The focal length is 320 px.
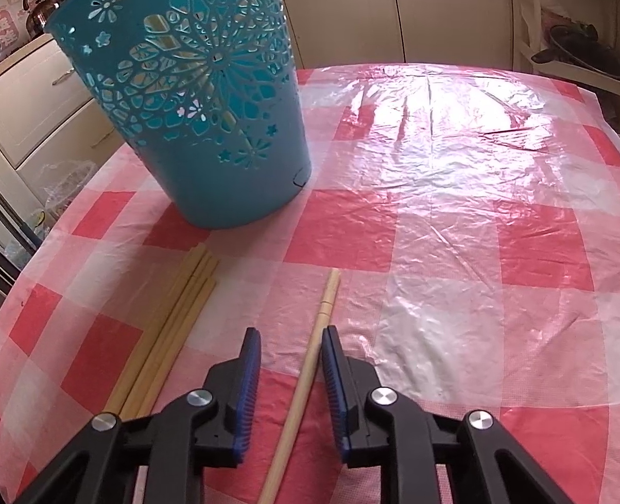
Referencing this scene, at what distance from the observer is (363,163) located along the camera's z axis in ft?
0.669

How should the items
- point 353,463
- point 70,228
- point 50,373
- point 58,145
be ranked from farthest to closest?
point 58,145
point 70,228
point 50,373
point 353,463

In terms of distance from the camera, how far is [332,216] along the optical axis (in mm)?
179

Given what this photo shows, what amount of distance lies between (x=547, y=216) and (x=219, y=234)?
19.8 cm

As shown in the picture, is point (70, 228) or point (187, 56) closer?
point (187, 56)

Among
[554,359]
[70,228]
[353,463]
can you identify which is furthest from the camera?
[70,228]

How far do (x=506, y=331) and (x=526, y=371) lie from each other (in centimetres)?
2.0

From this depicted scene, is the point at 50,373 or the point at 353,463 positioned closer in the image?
the point at 353,463

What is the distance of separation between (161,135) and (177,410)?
0.398 feet

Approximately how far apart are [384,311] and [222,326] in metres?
0.077

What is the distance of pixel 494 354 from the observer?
10.9 cm

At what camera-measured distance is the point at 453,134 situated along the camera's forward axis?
0.675ft

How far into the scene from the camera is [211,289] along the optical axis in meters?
0.163

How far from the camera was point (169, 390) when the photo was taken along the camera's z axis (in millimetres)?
128

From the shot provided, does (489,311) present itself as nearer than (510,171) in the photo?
Yes

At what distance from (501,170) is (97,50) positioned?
230 millimetres

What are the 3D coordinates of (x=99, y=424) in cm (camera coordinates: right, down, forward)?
(-5.2, 4.3, 5.7)

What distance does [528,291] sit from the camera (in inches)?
4.78

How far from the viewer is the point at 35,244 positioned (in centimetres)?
59.2

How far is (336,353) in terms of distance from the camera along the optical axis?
101mm

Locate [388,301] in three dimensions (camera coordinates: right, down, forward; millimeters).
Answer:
(35, 22, 138)

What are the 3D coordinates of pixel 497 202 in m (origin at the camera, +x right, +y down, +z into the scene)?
(0.108, -0.029, 0.158)

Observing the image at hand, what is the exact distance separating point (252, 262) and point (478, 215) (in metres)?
0.127
